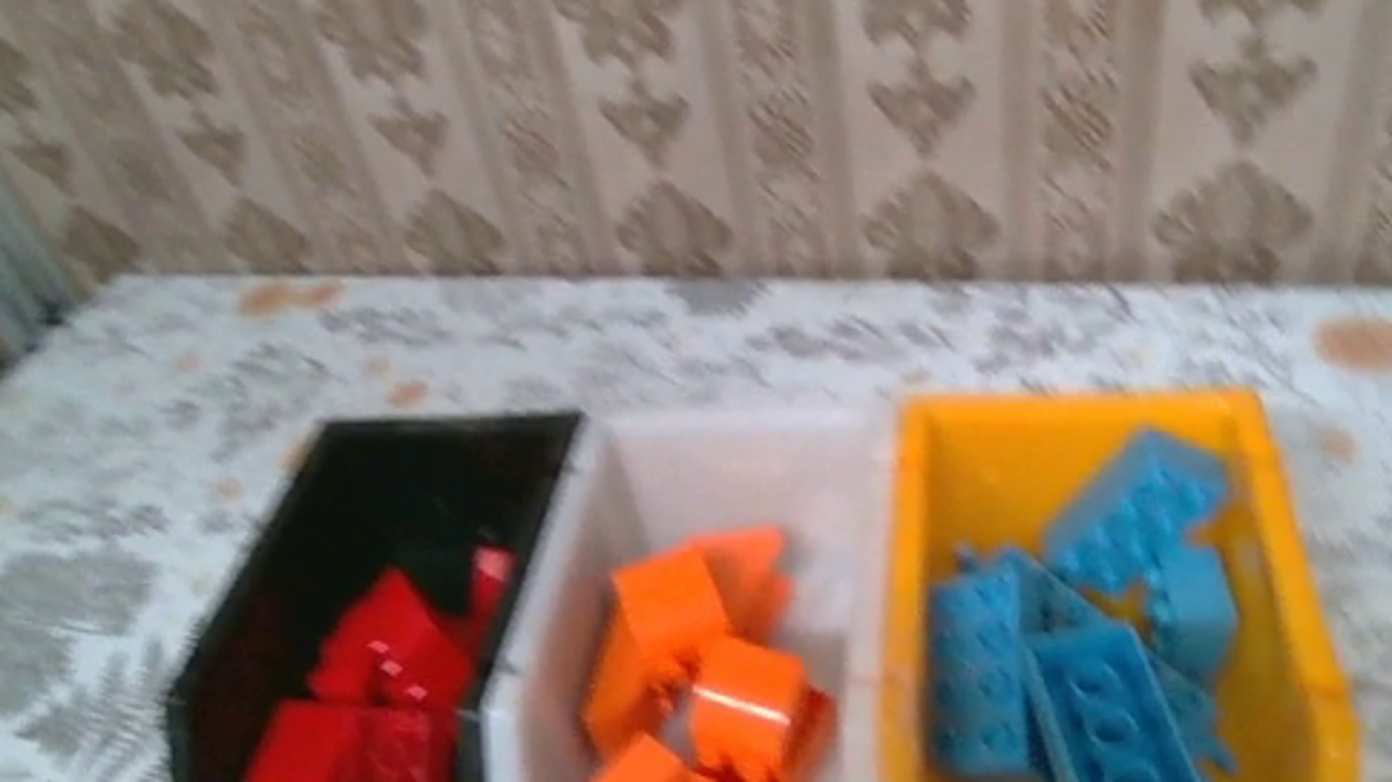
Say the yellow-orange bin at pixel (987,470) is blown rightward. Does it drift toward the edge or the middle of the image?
the edge
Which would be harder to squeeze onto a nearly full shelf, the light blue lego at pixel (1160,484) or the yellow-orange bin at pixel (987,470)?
the yellow-orange bin
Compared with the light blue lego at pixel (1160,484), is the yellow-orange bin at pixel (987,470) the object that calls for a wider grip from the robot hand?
yes
